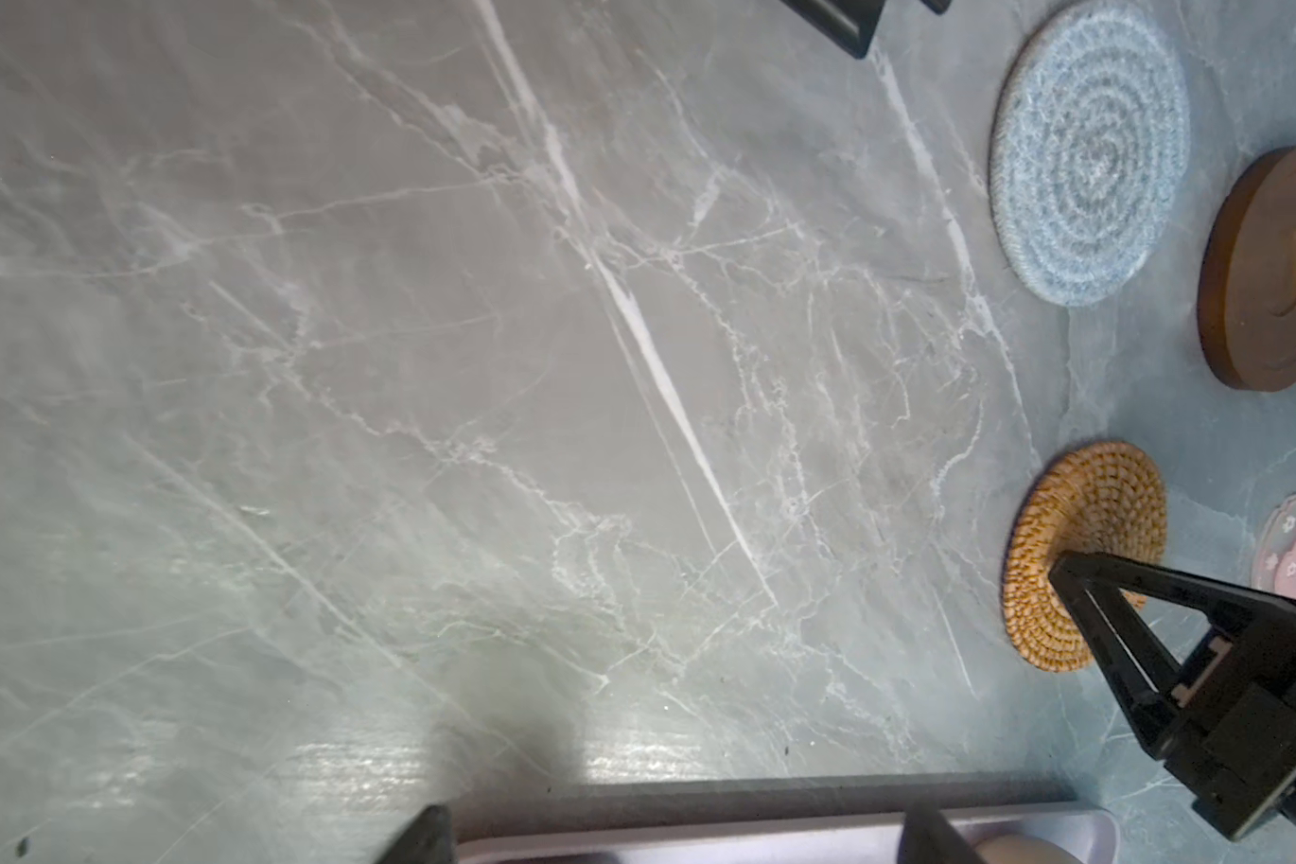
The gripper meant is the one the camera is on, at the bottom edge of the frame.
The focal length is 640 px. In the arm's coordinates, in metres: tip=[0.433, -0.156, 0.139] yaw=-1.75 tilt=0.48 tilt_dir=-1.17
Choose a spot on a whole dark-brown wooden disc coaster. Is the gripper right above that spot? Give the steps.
Whole dark-brown wooden disc coaster: pixel (1279, 267)
Where the gripper would land: (531, 571)
Error right in the image ≈ 0.364 m
Error up in the image ≈ 0.099 m
Image right, in the arm's axes = (cos(yaw), sin(yaw)) = (cos(-1.75), sin(-1.75)) = (-0.178, -0.984)
Image up, in the arm's axes = (-sin(yaw), cos(yaw)) = (0.984, -0.178)
Move = error right × image right + error up × image up = 0.364 × (-0.178, -0.984) + 0.099 × (0.984, -0.178) = (0.033, -0.376) m
Target = tip + move = (0.433, -0.156) + (0.033, -0.376) = (0.466, -0.532) m
Distance to move = √(0.033² + (-0.376)²) = 0.377 m
Lined up (within 0.02 m)? 0.377 ≥ 0.02, so no
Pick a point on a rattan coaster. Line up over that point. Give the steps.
Rattan coaster: pixel (1095, 507)
Where the gripper would land: (531, 571)
Error right in the image ≈ 0.257 m
Error up in the image ≈ -0.004 m
Image right, in the arm's axes = (cos(yaw), sin(yaw)) = (cos(-1.75), sin(-1.75)) = (-0.178, -0.984)
Image up, in the arm's axes = (-sin(yaw), cos(yaw)) = (0.984, -0.178)
Move = error right × image right + error up × image up = 0.257 × (-0.178, -0.984) + (-0.004) × (0.984, -0.178) = (-0.050, -0.252) m
Target = tip + move = (0.433, -0.156) + (-0.050, -0.252) = (0.383, -0.408) m
Distance to move = √((-0.050)² + (-0.252)²) = 0.257 m
Lined up before moving (within 0.02 m)? 0.257 ≥ 0.02, so no
